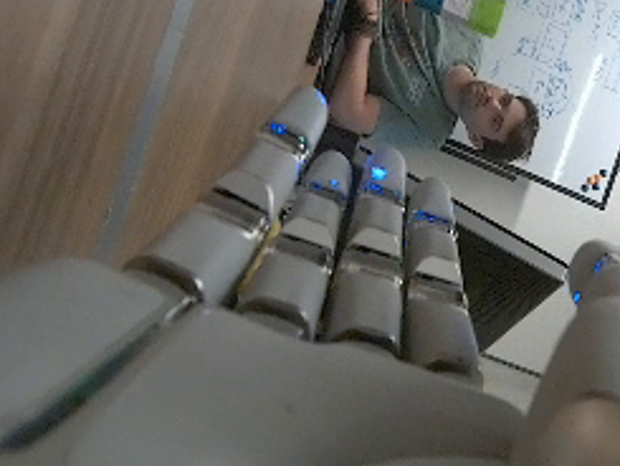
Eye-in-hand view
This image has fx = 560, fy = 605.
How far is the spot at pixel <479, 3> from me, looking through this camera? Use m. The spot at pixel <479, 3> sits 0.965 m from the camera.
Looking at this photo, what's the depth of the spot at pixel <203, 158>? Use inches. Looking through the camera, the spot at pixel <203, 158> is about 15.9 in away.
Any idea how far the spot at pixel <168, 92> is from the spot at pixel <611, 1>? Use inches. The vector from the spot at pixel <168, 92> to the spot at pixel <611, 1> has a length of 80.3 in.
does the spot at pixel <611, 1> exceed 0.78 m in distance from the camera Yes.
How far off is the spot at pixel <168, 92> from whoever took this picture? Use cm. The distance from the camera to the spot at pixel <168, 92> is 31.7 cm.
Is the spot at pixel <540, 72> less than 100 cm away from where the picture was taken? No.
